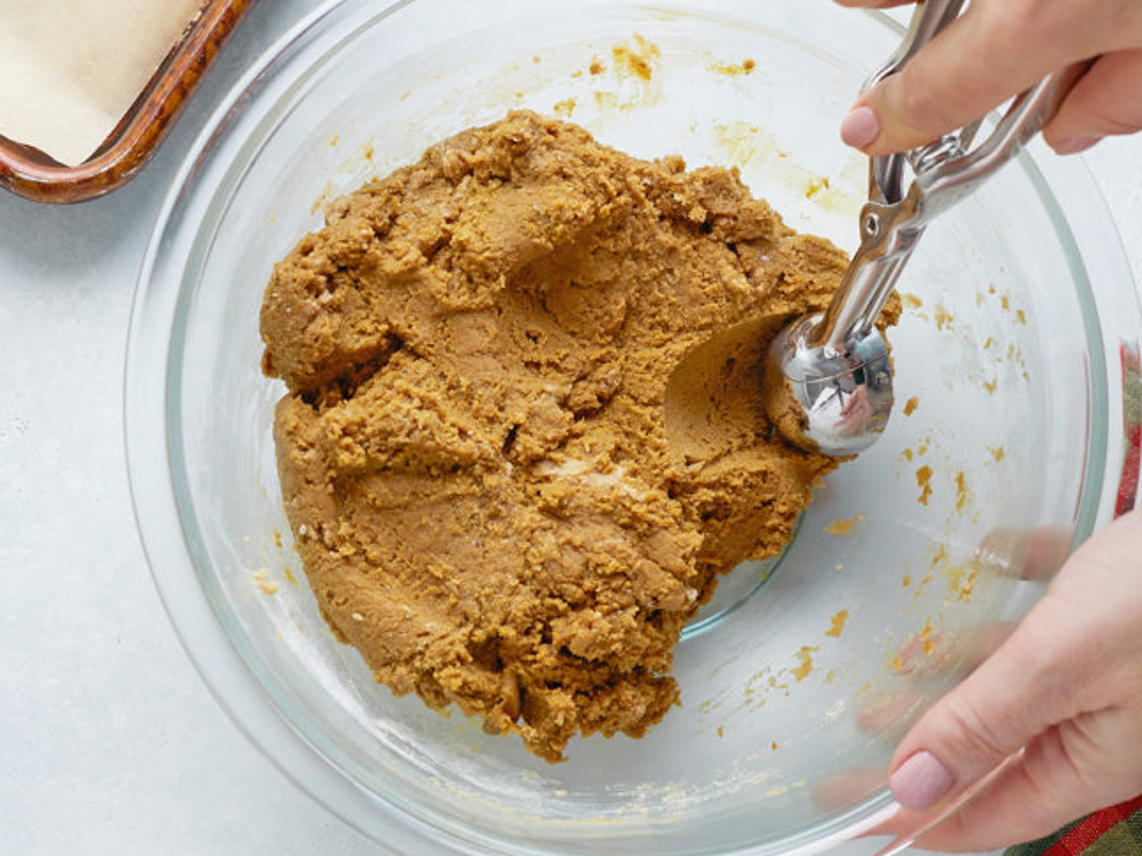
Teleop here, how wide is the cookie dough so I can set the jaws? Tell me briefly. About 5.6 inches.
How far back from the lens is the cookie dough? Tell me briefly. Estimated at 20.8 inches.
